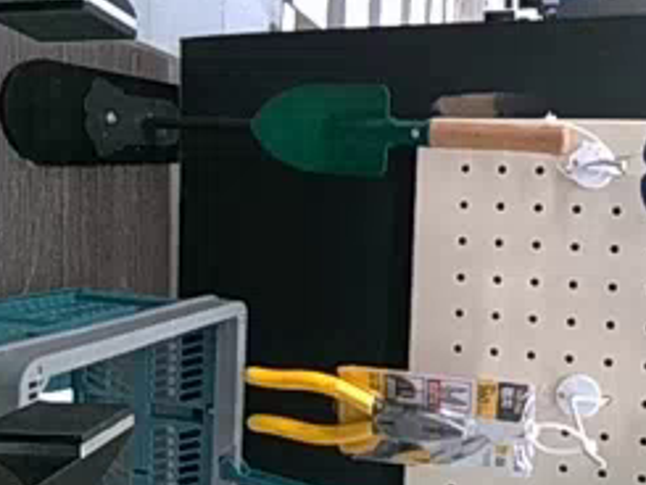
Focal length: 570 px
Question: Identify the one closer to the camera: the yellow-handled pliers at column 367, row 412 or the spot at column 275, row 454.
Answer: The yellow-handled pliers at column 367, row 412

